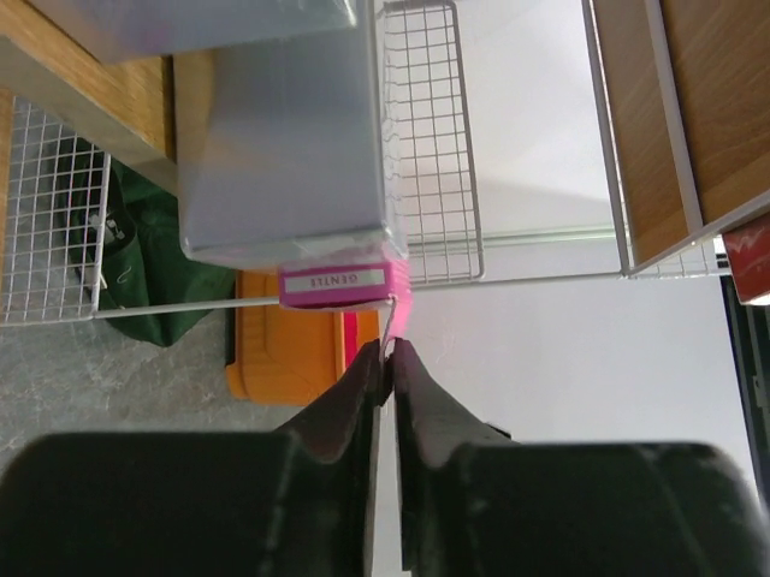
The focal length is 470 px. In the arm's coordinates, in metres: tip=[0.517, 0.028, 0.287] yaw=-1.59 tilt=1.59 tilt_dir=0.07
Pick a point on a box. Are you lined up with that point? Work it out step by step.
Box: at (118, 30)
Where the gripper would land, going straight down: left of the image
Gap right in the image ~ -0.104 m, ignoring height (the point only appears right of the landing spot because of the viewpoint)
Gap up in the image ~ -0.024 m
Image right, in the arm's axes = (cos(yaw), sin(yaw)) = (cos(-1.59), sin(-1.59)) = (-0.019, -1.000)
Image up, in the arm's axes = (-sin(yaw), cos(yaw)) = (1.000, -0.019)
Move = gap right * image right + gap up * image up = -0.104 * (-0.019, -1.000) + (-0.024) * (1.000, -0.019) = (-0.022, 0.104) m
New position = tip + move = (0.517, 0.028) + (-0.022, 0.104) = (0.495, 0.132) m
Distance to move = sqrt((-0.022)**2 + 0.104**2) = 0.106 m
Lined up (within 0.02 m)? 0.106 >= 0.02, so no
